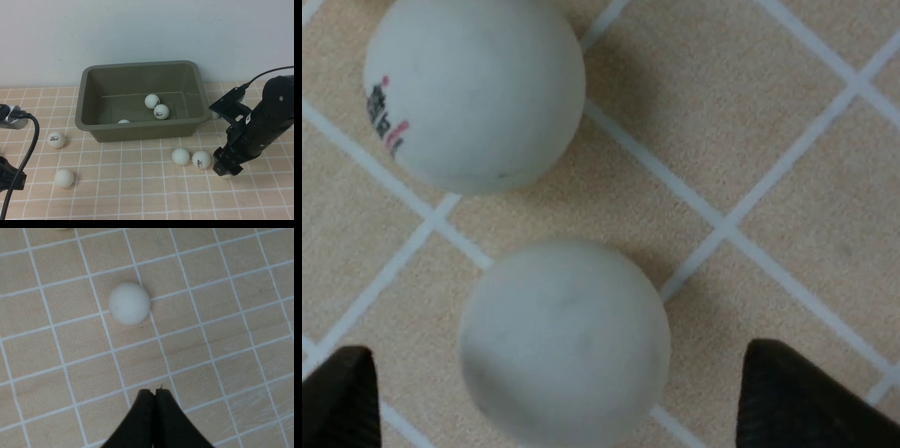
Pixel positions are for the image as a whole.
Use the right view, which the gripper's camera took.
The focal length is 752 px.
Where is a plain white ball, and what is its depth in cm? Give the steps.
Location: (565, 342)
Edges: (458, 332), (670, 359)
Size in the image = sqrt((670 - 458)^2 + (359 - 332)^2) = 214 px
Physical size ≈ 3.9 cm
Distance from the camera = focal length * physical size / size in the image = 752 * 3.9 / 214 = 13.7 cm
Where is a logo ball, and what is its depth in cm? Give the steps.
Location: (474, 81)
Edges: (366, 94), (585, 69)
Size in the image = sqrt((585 - 366)^2 + (94 - 69)^2) = 220 px
Physical size ≈ 3.7 cm
Distance from the camera = focal length * physical size / size in the image = 752 * 3.7 / 220 = 12.6 cm
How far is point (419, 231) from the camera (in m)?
0.161
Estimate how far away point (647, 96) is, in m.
0.156
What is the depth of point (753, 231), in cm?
15.8
